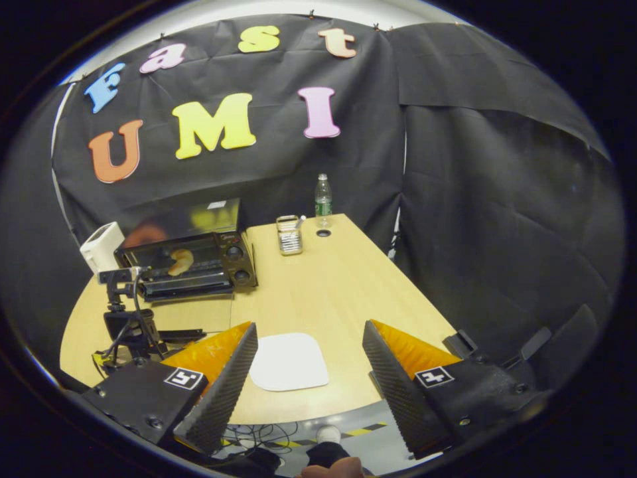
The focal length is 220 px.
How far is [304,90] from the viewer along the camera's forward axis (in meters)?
0.722

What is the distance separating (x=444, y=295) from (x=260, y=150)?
3.748 feet

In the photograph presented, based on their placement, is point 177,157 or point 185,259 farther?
point 177,157

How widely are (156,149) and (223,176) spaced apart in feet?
1.167

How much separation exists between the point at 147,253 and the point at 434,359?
2.207ft

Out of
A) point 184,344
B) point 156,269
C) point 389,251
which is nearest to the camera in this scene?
point 184,344

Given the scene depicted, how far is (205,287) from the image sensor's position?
479 mm

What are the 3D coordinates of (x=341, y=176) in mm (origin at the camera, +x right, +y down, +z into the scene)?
(111, -337, 962)

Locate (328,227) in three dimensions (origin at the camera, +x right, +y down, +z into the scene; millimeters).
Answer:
(40, -50, 810)

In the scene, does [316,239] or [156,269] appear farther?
[316,239]

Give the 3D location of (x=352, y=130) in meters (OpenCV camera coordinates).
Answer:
(0.168, -0.580, 0.871)

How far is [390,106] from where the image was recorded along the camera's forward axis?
84.1cm

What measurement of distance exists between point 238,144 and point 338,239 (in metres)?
0.619

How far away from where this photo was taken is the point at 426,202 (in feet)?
3.031

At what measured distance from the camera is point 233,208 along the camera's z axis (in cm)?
53.0

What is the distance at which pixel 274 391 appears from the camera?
273 mm

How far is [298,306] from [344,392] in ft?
0.827

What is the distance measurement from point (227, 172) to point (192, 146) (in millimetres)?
216

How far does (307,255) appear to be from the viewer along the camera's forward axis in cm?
65.1

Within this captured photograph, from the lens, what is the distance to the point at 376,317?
0.428 m

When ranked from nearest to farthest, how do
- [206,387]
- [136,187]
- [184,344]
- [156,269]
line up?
1. [206,387]
2. [184,344]
3. [156,269]
4. [136,187]

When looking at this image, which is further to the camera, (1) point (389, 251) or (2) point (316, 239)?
(1) point (389, 251)

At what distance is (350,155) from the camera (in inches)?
36.54
